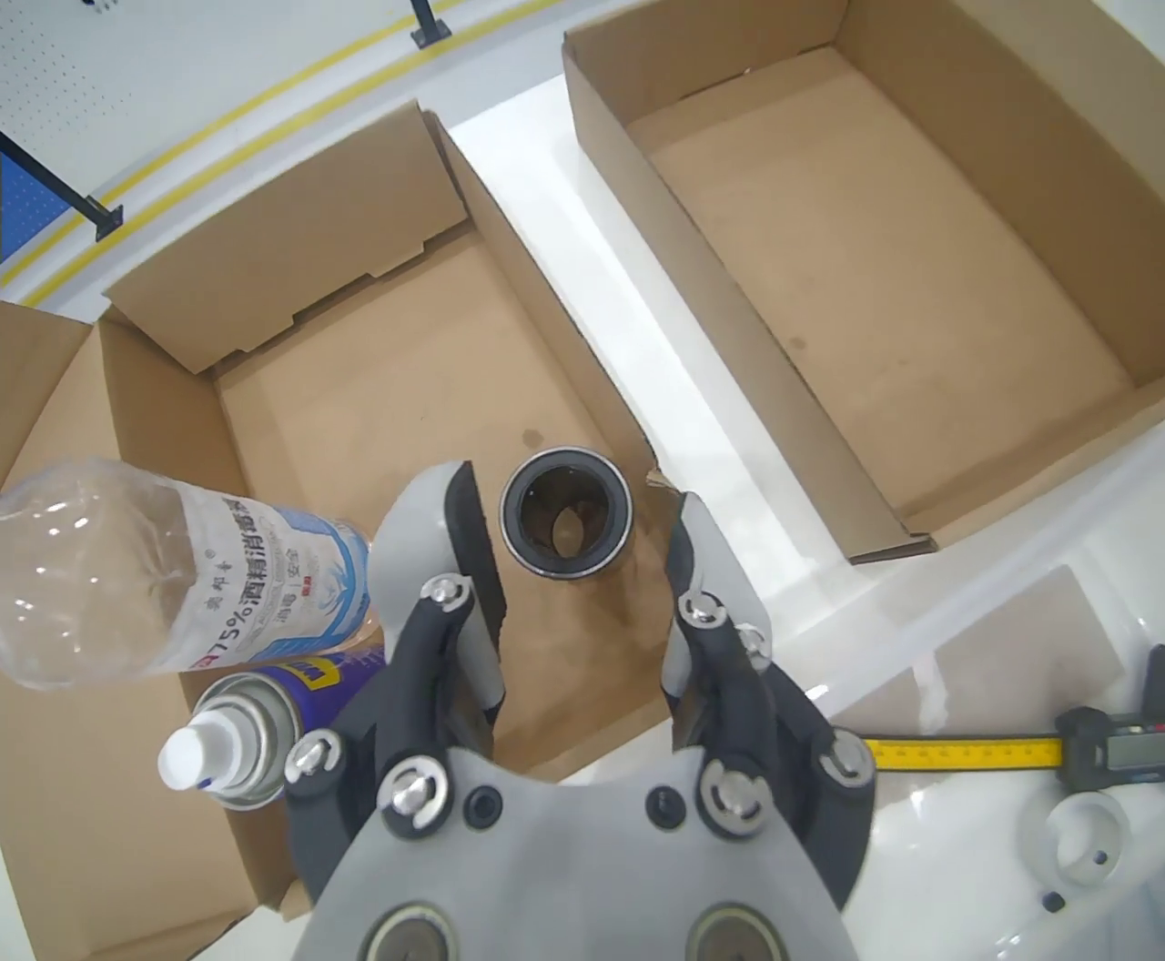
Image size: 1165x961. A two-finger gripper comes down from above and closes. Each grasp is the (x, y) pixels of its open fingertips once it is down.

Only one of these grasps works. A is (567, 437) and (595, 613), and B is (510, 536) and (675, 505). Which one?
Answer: A

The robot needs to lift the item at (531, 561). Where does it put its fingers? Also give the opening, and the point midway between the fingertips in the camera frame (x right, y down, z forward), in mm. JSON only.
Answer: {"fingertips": [[566, 628], [572, 426]], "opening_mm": 89, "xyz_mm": [-2, 10, 192]}

